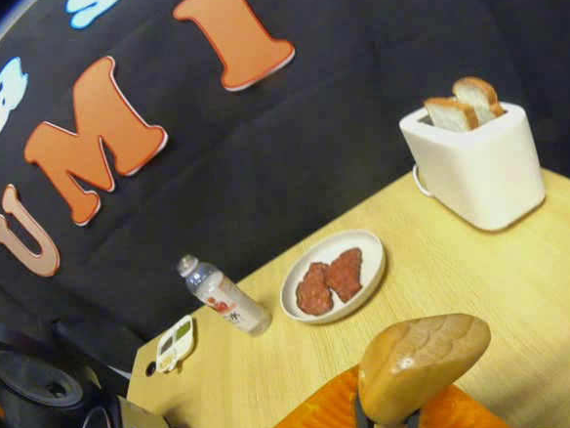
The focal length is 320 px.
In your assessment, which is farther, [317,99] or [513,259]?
[317,99]

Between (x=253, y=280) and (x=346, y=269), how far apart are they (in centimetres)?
28.4

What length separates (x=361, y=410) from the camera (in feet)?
0.294

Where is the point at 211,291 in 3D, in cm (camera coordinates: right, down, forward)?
(-12.1, 13.2, 46.9)

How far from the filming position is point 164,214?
69.8 centimetres

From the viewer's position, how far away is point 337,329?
1.322ft

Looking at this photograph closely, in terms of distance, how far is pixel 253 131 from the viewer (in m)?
0.625

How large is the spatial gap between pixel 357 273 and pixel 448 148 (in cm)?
24.9

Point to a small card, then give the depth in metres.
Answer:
(176, 343), 0.671 metres

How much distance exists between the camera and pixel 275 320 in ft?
1.694

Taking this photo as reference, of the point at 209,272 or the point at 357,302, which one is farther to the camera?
the point at 209,272

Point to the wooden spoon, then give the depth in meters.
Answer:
[423, 353], 0.076 meters

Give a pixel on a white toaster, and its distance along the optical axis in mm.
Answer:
(473, 157), 298 mm

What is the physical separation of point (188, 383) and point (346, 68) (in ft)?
2.561

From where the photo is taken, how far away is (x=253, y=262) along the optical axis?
0.760 metres

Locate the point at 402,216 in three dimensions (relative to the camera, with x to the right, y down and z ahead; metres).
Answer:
(0.205, 0.004, 0.522)

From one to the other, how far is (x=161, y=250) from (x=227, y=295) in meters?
0.343

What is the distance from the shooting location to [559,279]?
0.225 meters

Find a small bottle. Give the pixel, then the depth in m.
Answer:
(224, 295), 0.476 m

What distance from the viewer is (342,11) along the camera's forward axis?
0.510 meters
